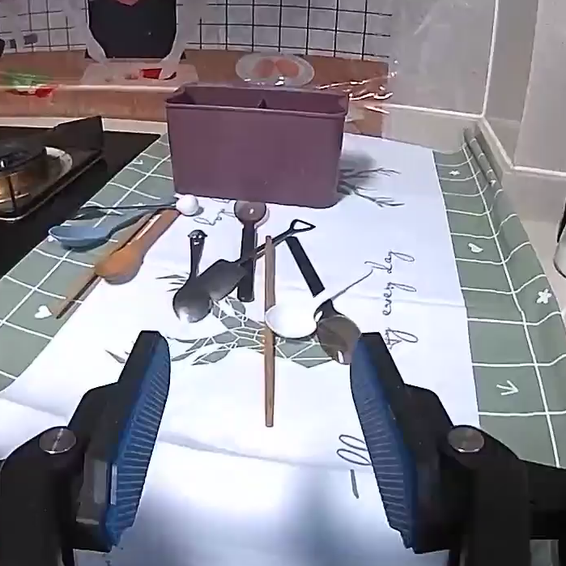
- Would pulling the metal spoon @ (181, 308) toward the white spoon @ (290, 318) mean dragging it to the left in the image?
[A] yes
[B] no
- [B] no
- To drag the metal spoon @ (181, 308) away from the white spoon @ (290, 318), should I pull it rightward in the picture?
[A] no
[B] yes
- [A] no
